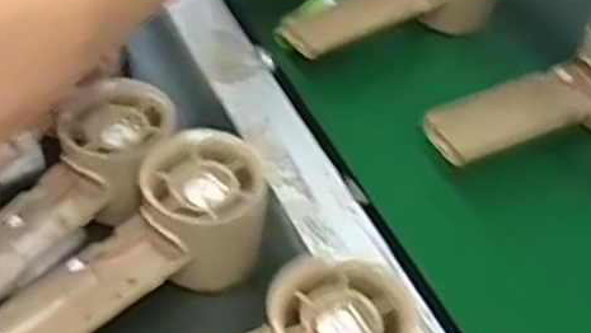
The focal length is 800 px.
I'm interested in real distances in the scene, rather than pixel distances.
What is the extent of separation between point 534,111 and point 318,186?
12.4cm

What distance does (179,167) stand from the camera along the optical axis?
37.6 centimetres

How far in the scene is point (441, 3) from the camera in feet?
1.710

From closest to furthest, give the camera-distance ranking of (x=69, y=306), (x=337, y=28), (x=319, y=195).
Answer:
(x=69, y=306)
(x=319, y=195)
(x=337, y=28)

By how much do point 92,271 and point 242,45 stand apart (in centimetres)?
20.7

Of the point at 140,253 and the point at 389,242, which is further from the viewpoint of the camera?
the point at 389,242

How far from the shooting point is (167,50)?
509mm

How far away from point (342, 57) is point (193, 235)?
0.747ft

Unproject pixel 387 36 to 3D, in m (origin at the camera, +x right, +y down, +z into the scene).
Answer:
(0.061, -0.087, 0.542)

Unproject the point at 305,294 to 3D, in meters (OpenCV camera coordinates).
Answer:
(0.004, 0.052, 0.330)

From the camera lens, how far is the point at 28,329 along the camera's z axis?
1.113ft

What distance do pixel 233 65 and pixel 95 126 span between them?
0.131m

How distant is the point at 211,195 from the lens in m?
0.369

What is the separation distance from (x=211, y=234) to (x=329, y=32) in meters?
0.189

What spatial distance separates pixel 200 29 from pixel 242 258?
0.245 meters

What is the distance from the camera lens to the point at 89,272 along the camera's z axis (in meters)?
0.359

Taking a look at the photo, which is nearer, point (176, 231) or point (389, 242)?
point (176, 231)

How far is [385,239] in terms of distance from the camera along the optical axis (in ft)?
1.439

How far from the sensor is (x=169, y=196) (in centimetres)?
36.4

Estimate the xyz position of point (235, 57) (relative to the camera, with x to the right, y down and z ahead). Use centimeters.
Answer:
(-3.8, -6.9, 50.8)

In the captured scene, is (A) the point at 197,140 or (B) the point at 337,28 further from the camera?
(B) the point at 337,28

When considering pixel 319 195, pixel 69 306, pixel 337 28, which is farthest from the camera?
pixel 337 28

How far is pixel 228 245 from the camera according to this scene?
36.8 cm
